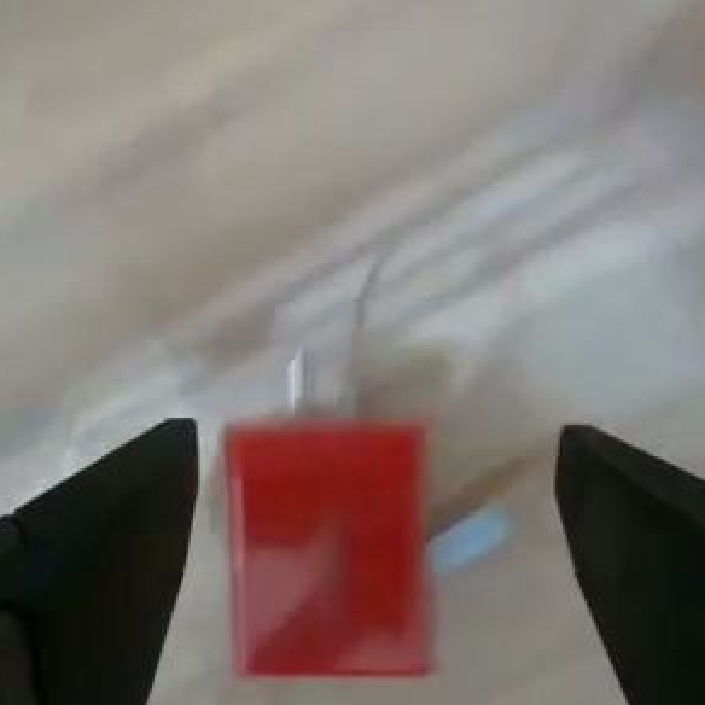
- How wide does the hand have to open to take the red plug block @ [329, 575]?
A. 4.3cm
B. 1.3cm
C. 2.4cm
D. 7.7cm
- A
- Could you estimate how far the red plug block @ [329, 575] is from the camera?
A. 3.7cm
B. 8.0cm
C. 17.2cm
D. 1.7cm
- C
